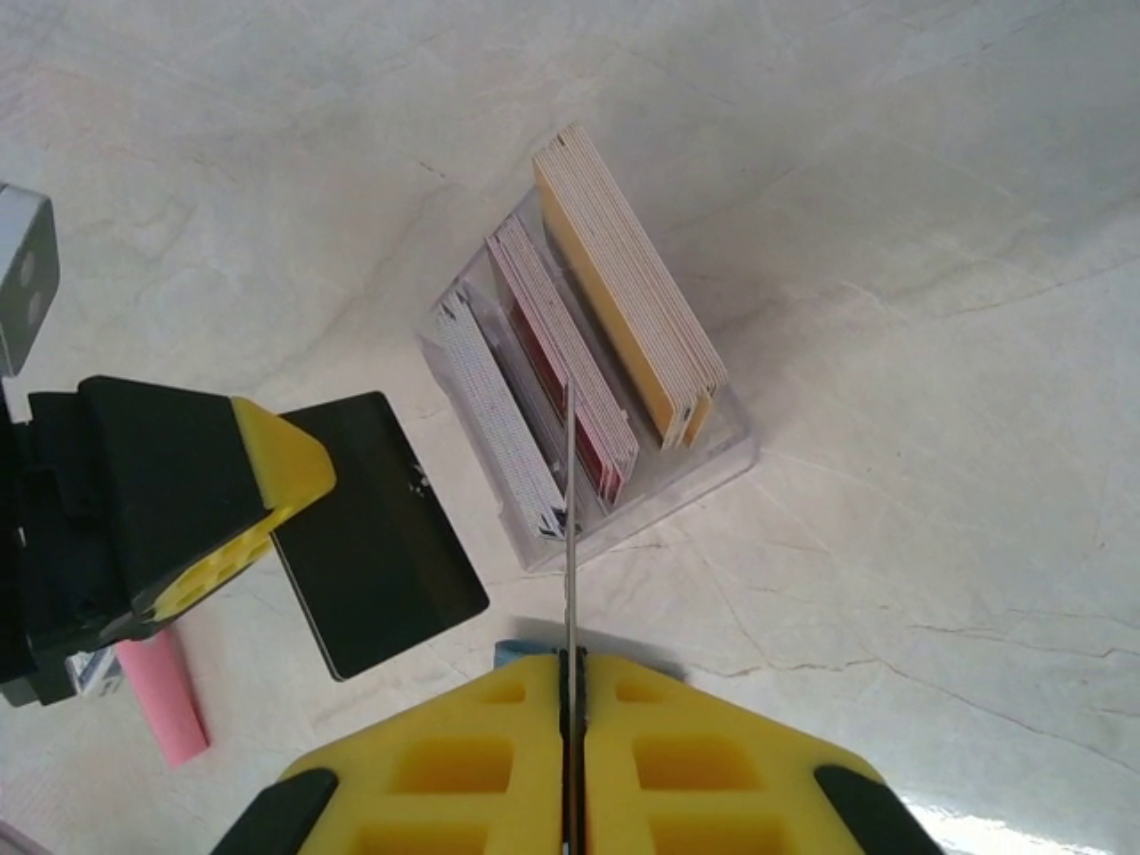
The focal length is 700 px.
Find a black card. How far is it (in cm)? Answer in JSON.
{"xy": [382, 574], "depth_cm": 21.1}
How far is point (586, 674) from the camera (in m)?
0.082
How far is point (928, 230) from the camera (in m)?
0.215
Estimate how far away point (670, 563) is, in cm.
26.4
